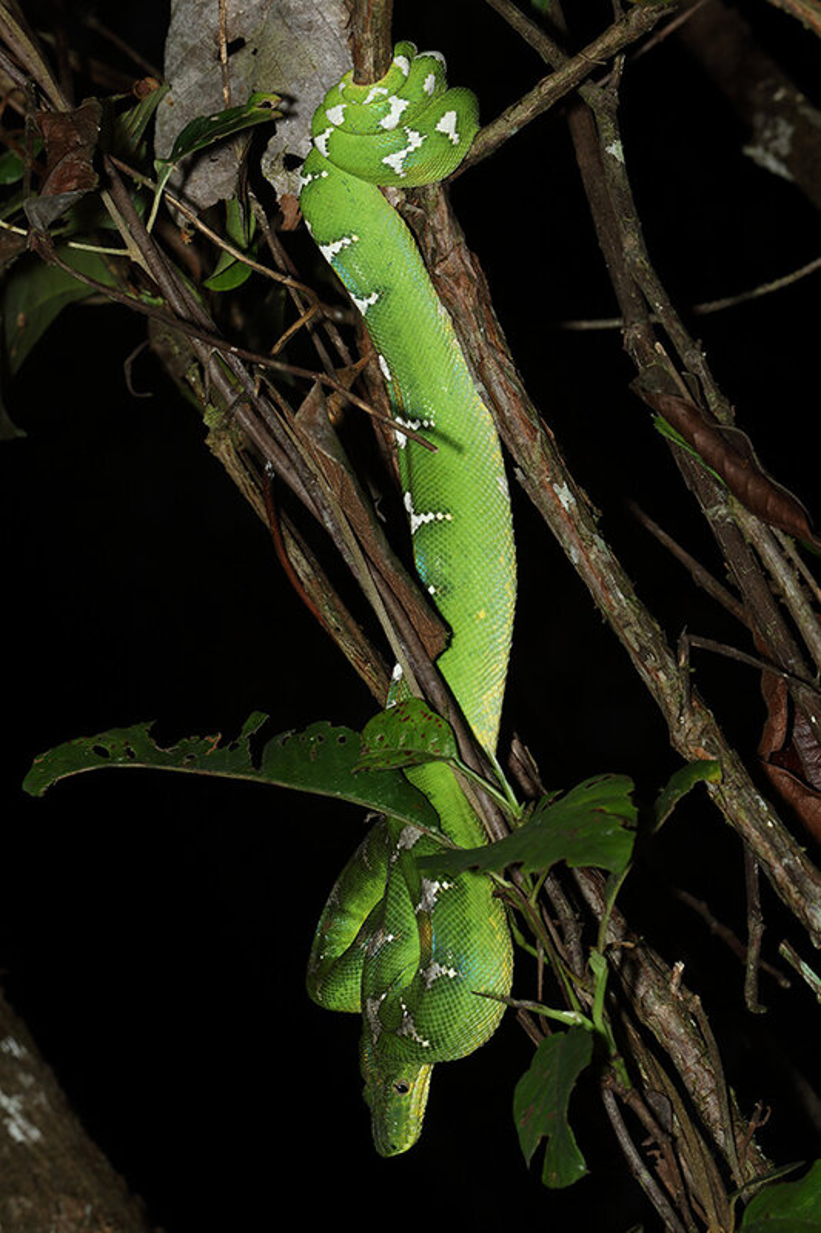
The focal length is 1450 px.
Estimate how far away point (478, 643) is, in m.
0.900
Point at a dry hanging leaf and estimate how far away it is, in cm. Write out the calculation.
Location: (733, 464)
Edges: (636, 387), (817, 541)
Span in pixels = √((817 - 636)² + (541 - 387)²) = 238 px
True span ≈ 13.2 cm
Depth = focal length · true span / span in pixels = 1450 · 13.2 / 238 = 80.4 cm
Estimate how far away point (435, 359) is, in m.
0.882
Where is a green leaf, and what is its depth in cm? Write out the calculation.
Location: (239, 760)
Edges: (42, 754), (427, 800)
Span in pixels = √((427 - 42)² + (800 - 754)²) = 388 px
True span ≈ 20.7 cm
Depth = focal length · true span / span in pixels = 1450 · 20.7 / 388 = 77.4 cm
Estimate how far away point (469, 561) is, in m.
0.907
